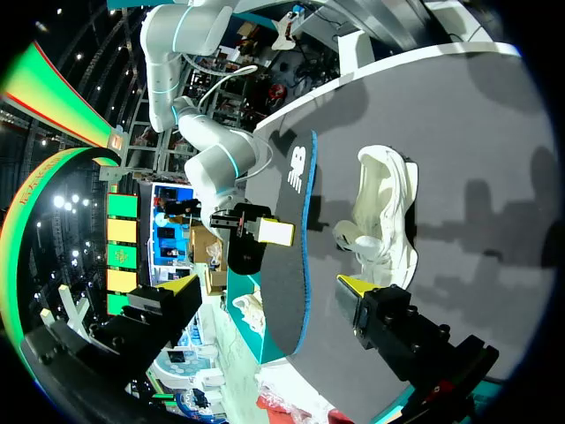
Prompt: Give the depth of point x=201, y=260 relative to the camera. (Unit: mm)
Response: 2847 millimeters

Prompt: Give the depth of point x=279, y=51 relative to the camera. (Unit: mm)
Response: 2310 millimeters

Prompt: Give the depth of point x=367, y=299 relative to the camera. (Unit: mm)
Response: 70 millimeters

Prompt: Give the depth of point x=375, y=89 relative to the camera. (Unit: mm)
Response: 342 millimeters

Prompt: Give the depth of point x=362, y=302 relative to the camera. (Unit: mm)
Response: 73 millimeters

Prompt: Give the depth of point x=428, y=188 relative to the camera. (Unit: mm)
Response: 253 millimeters

